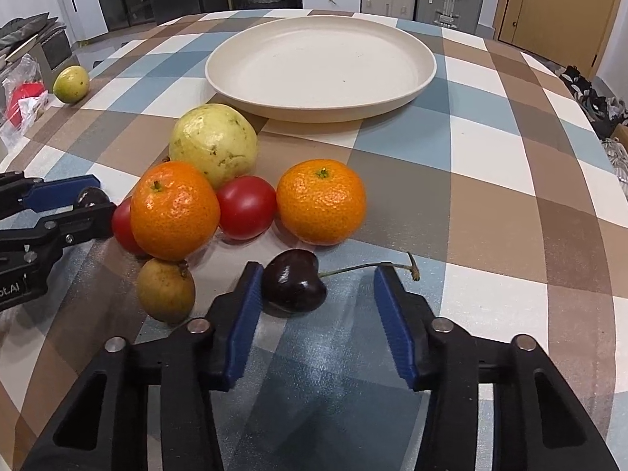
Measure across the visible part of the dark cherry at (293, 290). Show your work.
Physical span ≈ 3.2 cm
Edge pixels: (289, 249), (296, 316)
Span in pixels = sqrt((296 - 289)^2 + (316 - 249)^2) = 67 px
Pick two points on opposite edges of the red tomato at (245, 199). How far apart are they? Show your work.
Physical span ≈ 3.6 cm
Edge pixels: (244, 175), (249, 241)
Span in pixels = sqrt((249 - 244)^2 + (241 - 175)^2) = 66 px
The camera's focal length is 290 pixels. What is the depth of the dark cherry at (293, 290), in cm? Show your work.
Depth = focal length * physical span / span in pixels = 290 * 3.2 / 67 = 13.9 cm
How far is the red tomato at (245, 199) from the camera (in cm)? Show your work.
Depth = focal length * physical span / span in pixels = 290 * 3.6 / 66 = 15.8 cm
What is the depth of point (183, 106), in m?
0.257
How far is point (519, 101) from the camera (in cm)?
26.2
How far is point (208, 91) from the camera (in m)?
0.273
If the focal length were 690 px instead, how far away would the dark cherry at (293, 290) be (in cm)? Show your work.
Depth = focal length * physical span / span in pixels = 690 * 3.2 / 67 = 33.0 cm
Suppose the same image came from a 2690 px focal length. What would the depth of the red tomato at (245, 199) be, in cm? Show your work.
Depth = focal length * physical span / span in pixels = 2690 * 3.6 / 66 = 146.7 cm
